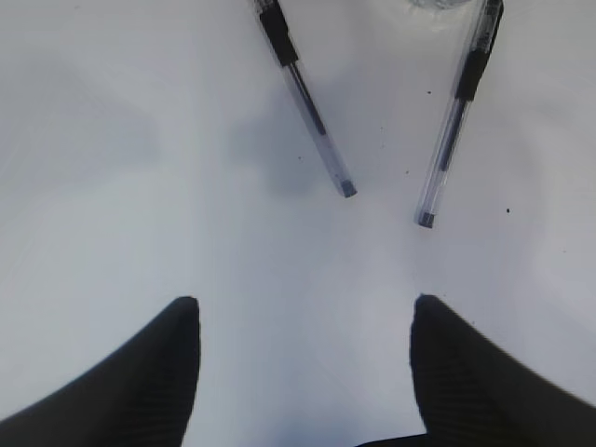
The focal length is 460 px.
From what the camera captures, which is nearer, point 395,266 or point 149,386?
point 149,386

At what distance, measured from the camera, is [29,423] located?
0.065 metres

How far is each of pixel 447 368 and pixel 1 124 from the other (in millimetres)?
234

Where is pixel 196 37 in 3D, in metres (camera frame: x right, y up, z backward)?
(-0.055, 0.092, -0.249)

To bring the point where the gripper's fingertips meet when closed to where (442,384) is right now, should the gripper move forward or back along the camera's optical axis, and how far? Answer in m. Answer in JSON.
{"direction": "back", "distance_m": 0.021}

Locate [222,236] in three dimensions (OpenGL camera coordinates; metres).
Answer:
(-0.043, -0.016, -0.260)

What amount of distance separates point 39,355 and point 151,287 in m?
0.064

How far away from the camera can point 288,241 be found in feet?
0.884

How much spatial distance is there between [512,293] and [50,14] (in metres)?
0.319

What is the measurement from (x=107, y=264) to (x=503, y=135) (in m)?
0.254

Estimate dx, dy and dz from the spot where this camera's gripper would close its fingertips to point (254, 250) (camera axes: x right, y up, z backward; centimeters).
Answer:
(-2.8, 0.8, -14.4)

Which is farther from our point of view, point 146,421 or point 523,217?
point 523,217

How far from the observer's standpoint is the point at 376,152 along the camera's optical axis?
280mm

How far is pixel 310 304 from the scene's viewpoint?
276mm

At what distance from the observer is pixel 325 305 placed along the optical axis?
27.8 centimetres

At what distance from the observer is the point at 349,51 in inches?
10.67

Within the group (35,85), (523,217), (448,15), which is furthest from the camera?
(523,217)

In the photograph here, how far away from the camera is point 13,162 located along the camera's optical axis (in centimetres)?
23.1

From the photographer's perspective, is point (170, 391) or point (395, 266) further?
point (395, 266)

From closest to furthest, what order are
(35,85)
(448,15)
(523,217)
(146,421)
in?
(146,421), (35,85), (448,15), (523,217)

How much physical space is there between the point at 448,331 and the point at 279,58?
0.652ft

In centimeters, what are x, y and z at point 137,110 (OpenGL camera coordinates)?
(-8.5, 5.2, -24.4)

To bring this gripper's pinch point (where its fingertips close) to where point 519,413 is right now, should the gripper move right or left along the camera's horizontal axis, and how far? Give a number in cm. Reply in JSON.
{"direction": "right", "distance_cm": 3.1}

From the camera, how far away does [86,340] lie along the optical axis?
0.805 ft

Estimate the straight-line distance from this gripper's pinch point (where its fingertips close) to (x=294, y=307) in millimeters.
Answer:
155

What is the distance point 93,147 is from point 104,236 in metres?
0.047

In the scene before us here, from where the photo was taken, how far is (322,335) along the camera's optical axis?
0.279 m
